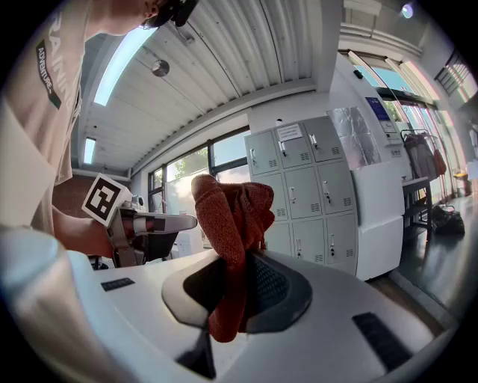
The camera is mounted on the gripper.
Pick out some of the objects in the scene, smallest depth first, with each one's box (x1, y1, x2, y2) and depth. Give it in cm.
1. grey metal locker: [317, 162, 353, 214]; 77.7 cm
2. grey metal locker: [303, 117, 343, 162]; 84.2 cm
3. grey metal locker: [293, 219, 325, 264]; 84.3 cm
4. grey metal locker: [285, 168, 322, 219]; 90.0 cm
5. grey metal locker: [275, 129, 311, 169]; 94.1 cm
6. grey metal locker: [264, 223, 292, 256]; 94.6 cm
7. grey metal locker: [254, 174, 288, 221]; 96.7 cm
8. grey metal locker: [246, 131, 279, 175]; 106.0 cm

